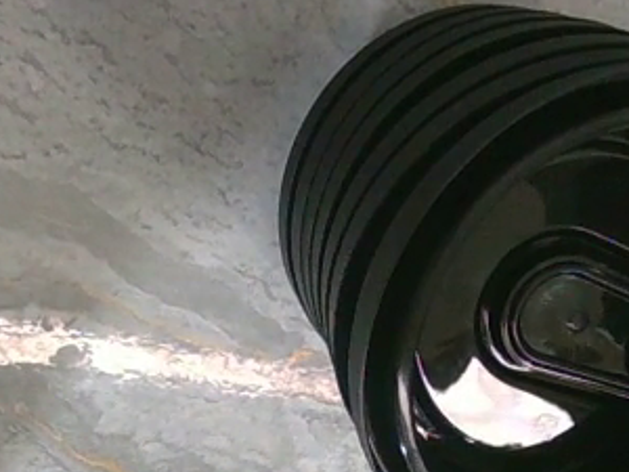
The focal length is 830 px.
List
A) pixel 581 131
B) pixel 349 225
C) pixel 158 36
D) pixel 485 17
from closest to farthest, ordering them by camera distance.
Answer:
pixel 581 131 → pixel 349 225 → pixel 485 17 → pixel 158 36

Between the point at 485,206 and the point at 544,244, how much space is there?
1.18 inches

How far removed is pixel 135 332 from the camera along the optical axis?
0.20 meters

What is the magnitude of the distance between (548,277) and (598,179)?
0.02 m

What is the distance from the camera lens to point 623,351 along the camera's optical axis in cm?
15.0

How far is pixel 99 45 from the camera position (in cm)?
18.4

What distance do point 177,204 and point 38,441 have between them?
2.73 inches

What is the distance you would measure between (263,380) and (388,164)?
0.09 metres

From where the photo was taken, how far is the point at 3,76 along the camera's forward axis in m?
0.18

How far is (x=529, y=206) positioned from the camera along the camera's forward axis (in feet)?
0.47

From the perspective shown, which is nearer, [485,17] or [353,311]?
[353,311]

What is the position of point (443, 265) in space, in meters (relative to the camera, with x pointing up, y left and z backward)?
(-0.004, -0.019, -0.120)

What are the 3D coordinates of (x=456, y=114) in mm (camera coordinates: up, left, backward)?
(19, -22, -130)

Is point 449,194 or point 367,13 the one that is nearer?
point 449,194

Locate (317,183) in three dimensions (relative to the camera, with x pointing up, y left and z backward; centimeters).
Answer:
(1.0, -0.1, -16.3)

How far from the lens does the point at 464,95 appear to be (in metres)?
0.14

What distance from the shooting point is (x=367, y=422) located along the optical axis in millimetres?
125

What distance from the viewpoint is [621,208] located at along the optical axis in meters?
0.15

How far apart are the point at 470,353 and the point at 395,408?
2.7cm

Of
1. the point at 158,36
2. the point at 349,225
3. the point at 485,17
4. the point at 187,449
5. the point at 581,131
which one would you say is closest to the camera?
the point at 581,131

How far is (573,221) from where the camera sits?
0.477 ft

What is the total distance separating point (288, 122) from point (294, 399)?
0.237 feet

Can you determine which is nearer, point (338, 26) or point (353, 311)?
point (353, 311)
